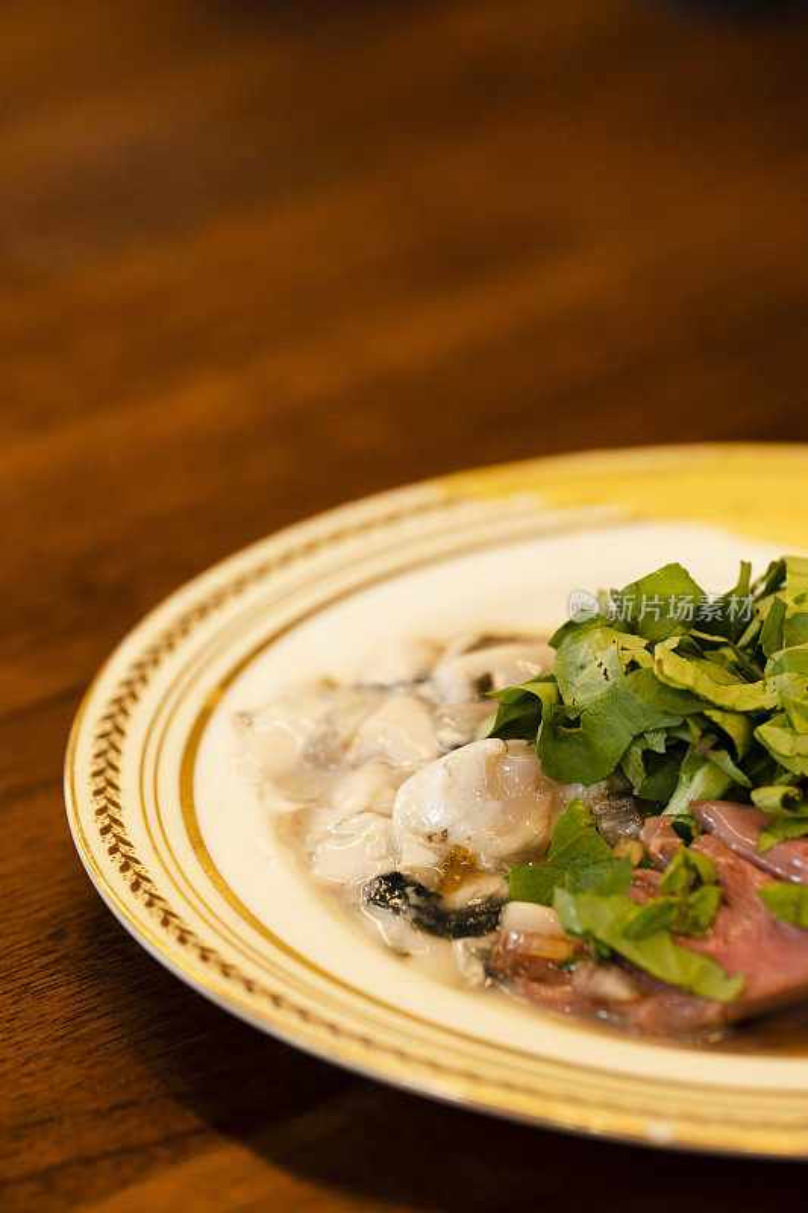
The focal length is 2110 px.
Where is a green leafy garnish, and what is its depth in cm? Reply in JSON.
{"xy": [679, 693], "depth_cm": 49.3}
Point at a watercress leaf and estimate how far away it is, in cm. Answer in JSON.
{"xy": [645, 948], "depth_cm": 45.4}
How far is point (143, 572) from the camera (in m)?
0.693
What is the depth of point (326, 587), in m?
0.628
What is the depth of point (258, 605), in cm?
61.9
